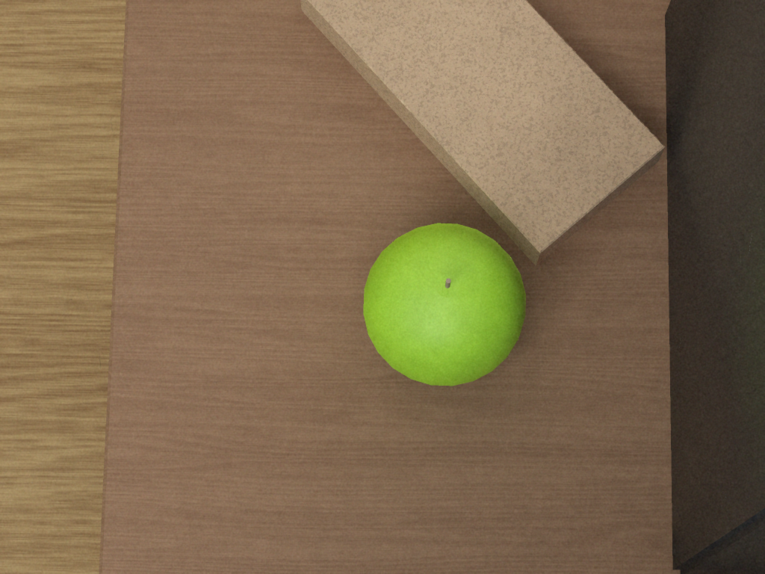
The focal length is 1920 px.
Which of these two is further from the camera: the surface at column 753, row 102, the surface at column 550, row 105?
[A] the surface at column 550, row 105
[B] the surface at column 753, row 102
-> [A]
What's the distance to the surface at column 455, row 458 from the camera position?
[A] 1009 mm
[B] 1482 mm
[C] 687 mm
[D] 2177 mm
-> [A]
Determine the distance from the surface at column 455, row 458 to the surface at column 302, row 270.
[A] 130 mm
[B] 266 mm
-> [A]
What is the distance between the camera and the surface at column 384, row 54?
[A] 261 mm
[B] 1035 mm
[C] 413 mm
[D] 654 mm
-> [B]
